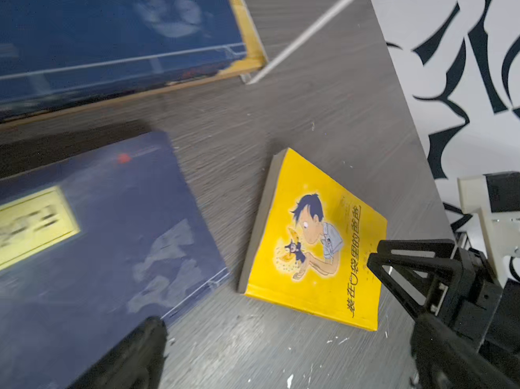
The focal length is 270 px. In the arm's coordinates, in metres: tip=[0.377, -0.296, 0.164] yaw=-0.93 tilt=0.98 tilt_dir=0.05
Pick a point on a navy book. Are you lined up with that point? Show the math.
Navy book: pixel (41, 259)
Going straight down, the gripper lands at: (163, 300)
Error right in the picture ≈ -0.073 m
Error up in the picture ≈ 0.026 m
Picture right, in the arm's axes = (cos(yaw), sin(yaw)) = (cos(-0.93), sin(-0.93)) = (0.598, -0.802)
Picture up, in the arm's axes = (-sin(yaw), cos(yaw)) = (0.802, 0.598)
Move = error right × picture right + error up × picture up = -0.073 × (0.598, -0.802) + 0.026 × (0.802, 0.598) = (-0.023, 0.074) m
Target = tip + move = (0.377, -0.296) + (-0.023, 0.074) = (0.354, -0.222) m
Distance to move = √((-0.023)² + 0.074²) = 0.077 m
Lined up (within 0.02 m)? 0.077 ≥ 0.02, so no
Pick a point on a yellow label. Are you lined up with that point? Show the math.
Yellow label: pixel (23, 220)
Going straight down, the gripper lands at: (163, 300)
Error right in the picture ≈ -0.084 m
Error up in the picture ≈ 0.045 m
Picture right, in the arm's axes = (cos(yaw), sin(yaw)) = (cos(-0.93), sin(-0.93)) = (0.598, -0.802)
Picture up, in the arm's axes = (-sin(yaw), cos(yaw)) = (0.802, 0.598)
Move = error right × picture right + error up × picture up = -0.084 × (0.598, -0.802) + 0.045 × (0.802, 0.598) = (-0.014, 0.094) m
Target = tip + move = (0.377, -0.296) + (-0.014, 0.094) = (0.363, -0.202) m
Distance to move = √((-0.014)² + 0.094²) = 0.095 m
Lined up (within 0.02 m)? 0.095 ≥ 0.02, so no
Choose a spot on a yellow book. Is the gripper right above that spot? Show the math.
Yellow book: pixel (318, 232)
Going straight down, the gripper lands at: (163, 300)
Error right in the picture ≈ 0.160 m
Error up in the picture ≈ 0.058 m
Picture right, in the arm's axes = (cos(yaw), sin(yaw)) = (cos(-0.93), sin(-0.93)) = (0.598, -0.802)
Picture up, in the arm's axes = (-sin(yaw), cos(yaw)) = (0.802, 0.598)
Move = error right × picture right + error up × picture up = 0.160 × (0.598, -0.802) + 0.058 × (0.802, 0.598) = (0.142, -0.094) m
Target = tip + move = (0.377, -0.296) + (0.142, -0.094) = (0.519, -0.390) m
Distance to move = √(0.142² + (-0.094)²) = 0.170 m
Lined up (within 0.02 m)? 0.170 ≥ 0.02, so no
